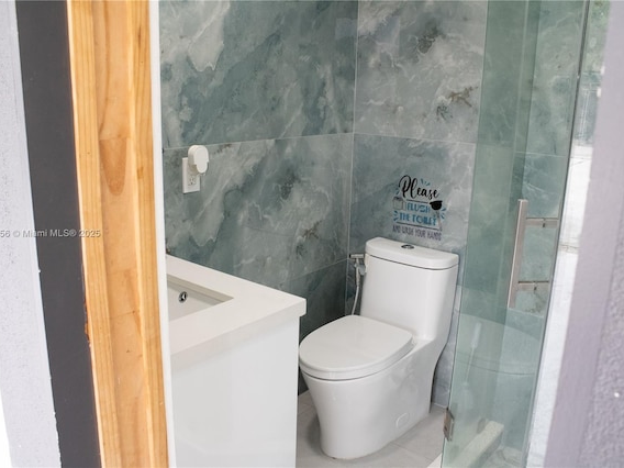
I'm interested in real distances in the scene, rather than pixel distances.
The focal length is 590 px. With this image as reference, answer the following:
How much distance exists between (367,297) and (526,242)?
126cm

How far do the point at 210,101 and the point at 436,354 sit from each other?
145 centimetres

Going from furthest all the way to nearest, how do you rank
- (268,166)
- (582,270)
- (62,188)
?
(268,166)
(62,188)
(582,270)

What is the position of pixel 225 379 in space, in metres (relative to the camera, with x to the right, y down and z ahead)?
(-0.21, 0.36, 1.46)

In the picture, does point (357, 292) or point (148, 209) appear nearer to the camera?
point (148, 209)

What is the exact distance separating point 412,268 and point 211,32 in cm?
124

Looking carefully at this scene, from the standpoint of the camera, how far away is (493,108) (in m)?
1.62

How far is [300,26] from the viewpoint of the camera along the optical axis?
7.94 feet

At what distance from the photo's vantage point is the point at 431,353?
101 inches

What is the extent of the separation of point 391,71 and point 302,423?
5.31 ft

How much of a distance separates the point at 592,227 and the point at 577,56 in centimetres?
102

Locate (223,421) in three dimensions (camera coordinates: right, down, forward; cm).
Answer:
(-22, 47, 149)

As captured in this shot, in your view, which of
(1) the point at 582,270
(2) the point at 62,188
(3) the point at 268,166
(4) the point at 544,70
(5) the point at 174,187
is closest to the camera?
(1) the point at 582,270

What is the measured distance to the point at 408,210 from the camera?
2682 millimetres

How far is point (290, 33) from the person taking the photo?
238 cm

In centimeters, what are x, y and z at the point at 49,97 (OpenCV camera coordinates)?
(-30, -16, 67)

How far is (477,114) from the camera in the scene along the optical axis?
2.43m

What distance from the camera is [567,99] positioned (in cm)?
131

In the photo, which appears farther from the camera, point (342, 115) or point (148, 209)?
point (342, 115)

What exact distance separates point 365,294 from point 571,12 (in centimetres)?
157

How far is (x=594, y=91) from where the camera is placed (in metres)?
1.18

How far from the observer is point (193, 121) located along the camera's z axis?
2.07 metres

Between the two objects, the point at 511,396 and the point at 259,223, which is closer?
the point at 511,396
